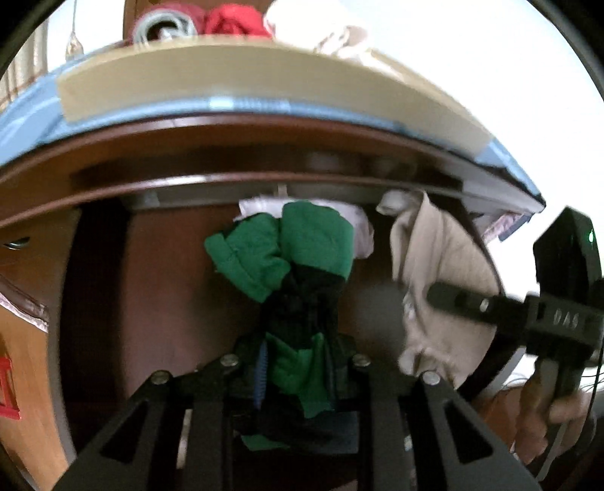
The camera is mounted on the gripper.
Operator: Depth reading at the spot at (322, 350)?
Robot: Along the camera's viewing axis, the spot at (322, 350) is 0.089 m out.
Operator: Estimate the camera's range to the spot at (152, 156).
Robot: The spot at (152, 156) sits 0.097 m from the camera.
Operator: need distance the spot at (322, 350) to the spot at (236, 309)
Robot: The Euclidean distance from the spot at (322, 350) to the spot at (236, 309) measures 0.127 m.
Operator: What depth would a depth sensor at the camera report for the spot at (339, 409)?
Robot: Seen from the camera, the spot at (339, 409) lies at a depth of 0.059 m.
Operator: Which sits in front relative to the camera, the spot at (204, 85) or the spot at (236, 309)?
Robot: Checking the spot at (204, 85) against the spot at (236, 309), the one with less depth is the spot at (204, 85).
